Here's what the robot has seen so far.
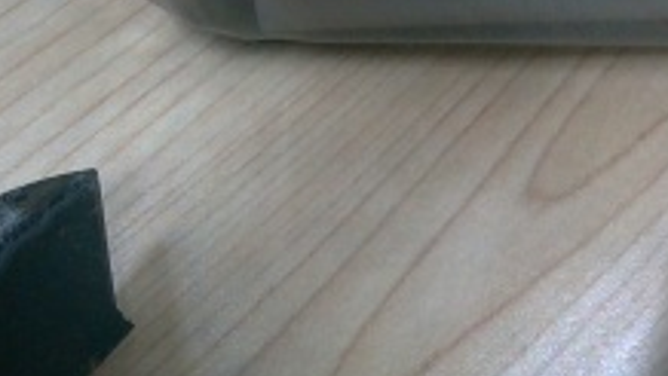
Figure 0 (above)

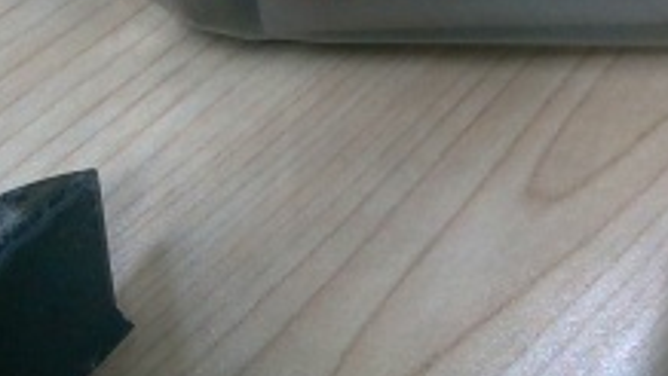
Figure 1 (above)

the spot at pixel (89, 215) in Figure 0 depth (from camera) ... 3.2 inches.
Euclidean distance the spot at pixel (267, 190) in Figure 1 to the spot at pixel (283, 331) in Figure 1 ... 0.9 inches.
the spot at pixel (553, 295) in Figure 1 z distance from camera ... 3.8 inches.
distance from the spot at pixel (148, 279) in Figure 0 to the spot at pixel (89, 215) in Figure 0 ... 0.9 inches.
